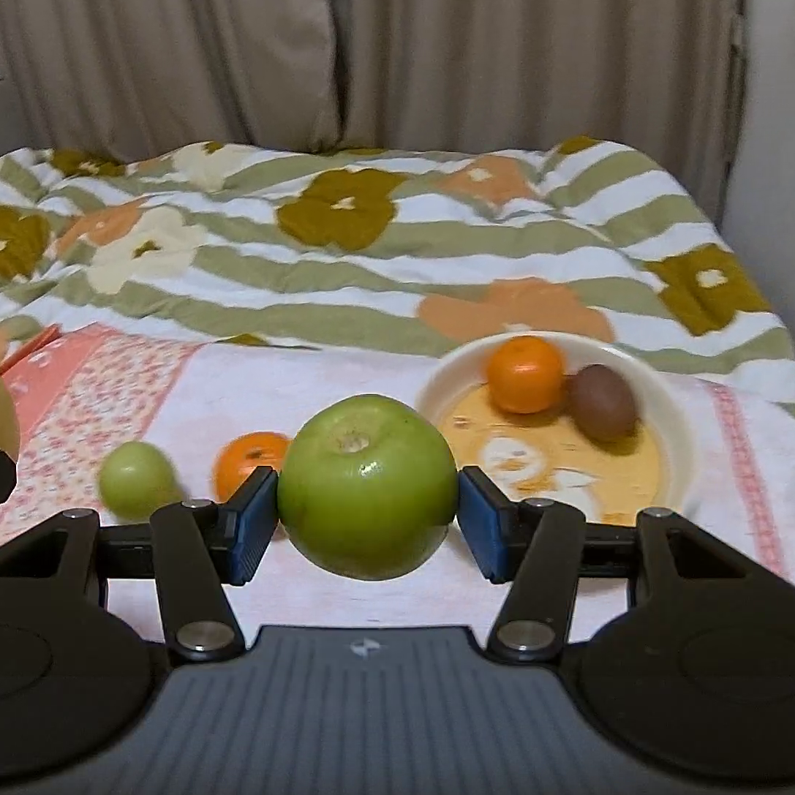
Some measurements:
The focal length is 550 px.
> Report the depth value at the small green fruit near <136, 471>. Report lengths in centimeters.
31.4cm
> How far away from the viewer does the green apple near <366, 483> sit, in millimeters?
122mm
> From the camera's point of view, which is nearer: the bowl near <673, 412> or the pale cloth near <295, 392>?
The bowl
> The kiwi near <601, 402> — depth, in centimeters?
34.5cm
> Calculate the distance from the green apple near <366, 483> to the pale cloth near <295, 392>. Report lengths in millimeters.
310mm
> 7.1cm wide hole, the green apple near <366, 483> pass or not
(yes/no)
Yes
